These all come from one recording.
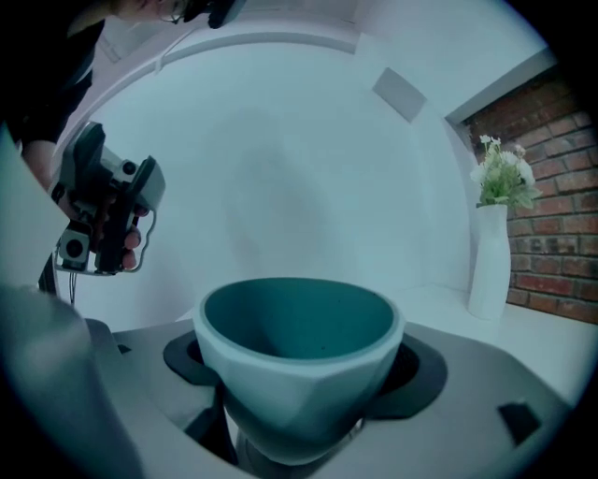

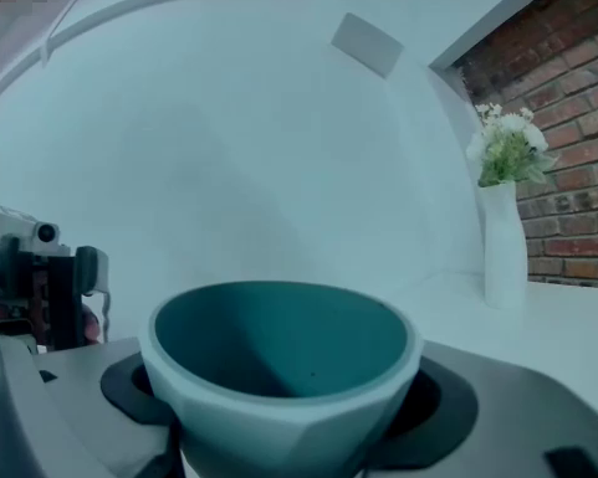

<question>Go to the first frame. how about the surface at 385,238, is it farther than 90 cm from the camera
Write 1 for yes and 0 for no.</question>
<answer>0</answer>
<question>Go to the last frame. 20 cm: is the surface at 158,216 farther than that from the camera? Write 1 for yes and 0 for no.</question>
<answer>1</answer>
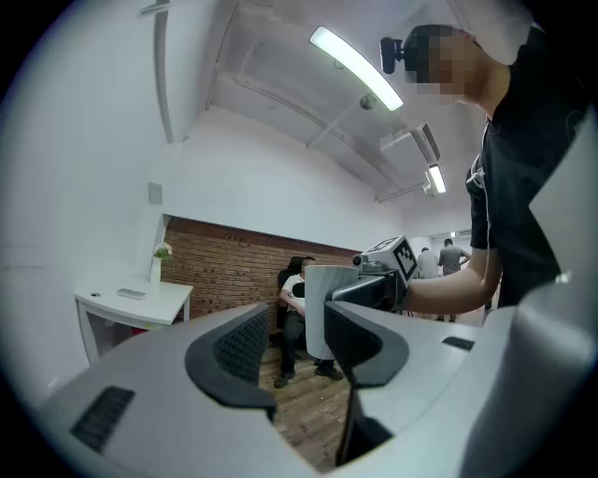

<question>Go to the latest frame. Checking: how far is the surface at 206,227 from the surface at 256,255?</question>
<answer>About 65.6 cm, straight-line.</answer>
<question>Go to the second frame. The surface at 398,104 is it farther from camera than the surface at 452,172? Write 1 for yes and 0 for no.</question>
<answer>1</answer>
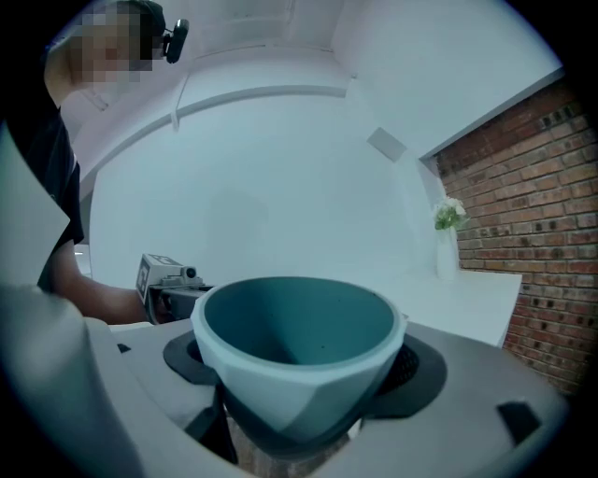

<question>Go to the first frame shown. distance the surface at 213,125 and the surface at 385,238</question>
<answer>Roughly 64.5 cm in a straight line.</answer>
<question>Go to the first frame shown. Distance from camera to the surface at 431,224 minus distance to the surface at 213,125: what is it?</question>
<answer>My estimate is 9.2 cm.</answer>
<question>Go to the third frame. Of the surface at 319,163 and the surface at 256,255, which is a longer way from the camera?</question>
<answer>I think the surface at 319,163.</answer>
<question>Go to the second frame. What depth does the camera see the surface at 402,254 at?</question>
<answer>It's 50.0 cm away.</answer>
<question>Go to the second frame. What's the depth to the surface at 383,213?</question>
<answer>Close to 48.5 cm.</answer>
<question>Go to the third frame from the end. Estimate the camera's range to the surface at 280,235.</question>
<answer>40.9 cm from the camera.</answer>
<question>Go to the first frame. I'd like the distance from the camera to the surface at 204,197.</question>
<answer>It's 32.9 cm away.</answer>
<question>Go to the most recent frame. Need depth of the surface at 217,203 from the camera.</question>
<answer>Roughly 59.9 cm.</answer>
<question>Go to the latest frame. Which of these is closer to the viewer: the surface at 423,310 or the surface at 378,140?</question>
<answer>Looks like the surface at 423,310.</answer>
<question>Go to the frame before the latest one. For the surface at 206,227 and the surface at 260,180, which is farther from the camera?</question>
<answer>The surface at 260,180, it's more distant.</answer>
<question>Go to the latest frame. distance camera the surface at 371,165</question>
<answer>About 72.8 cm from the camera.</answer>
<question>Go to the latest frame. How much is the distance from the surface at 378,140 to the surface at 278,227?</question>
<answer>Just about 79.6 cm.</answer>
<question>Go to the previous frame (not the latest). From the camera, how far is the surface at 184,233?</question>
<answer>Roughly 127.2 cm from the viewpoint.</answer>
